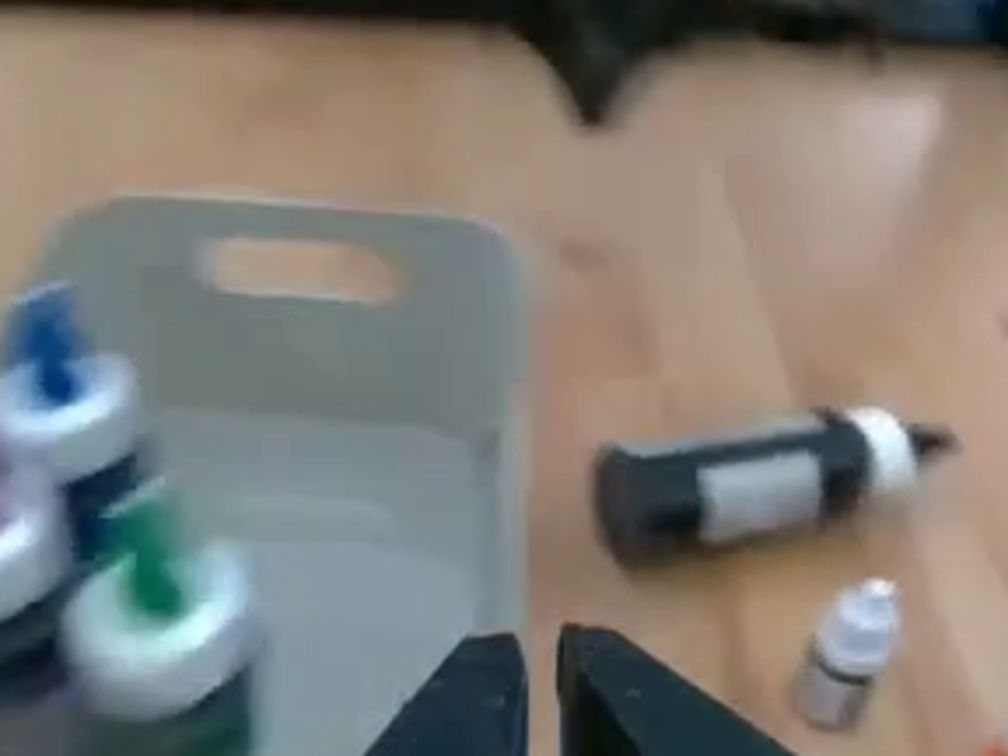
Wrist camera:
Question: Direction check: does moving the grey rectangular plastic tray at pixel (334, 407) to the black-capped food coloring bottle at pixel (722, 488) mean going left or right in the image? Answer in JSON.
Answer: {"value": "right"}

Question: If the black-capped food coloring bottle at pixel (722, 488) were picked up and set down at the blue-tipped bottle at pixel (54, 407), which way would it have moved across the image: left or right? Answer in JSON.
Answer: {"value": "left"}

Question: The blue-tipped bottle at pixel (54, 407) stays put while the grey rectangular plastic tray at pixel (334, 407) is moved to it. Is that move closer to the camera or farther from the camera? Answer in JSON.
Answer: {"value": "closer"}

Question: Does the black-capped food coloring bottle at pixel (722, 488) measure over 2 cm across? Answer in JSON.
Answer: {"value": true}

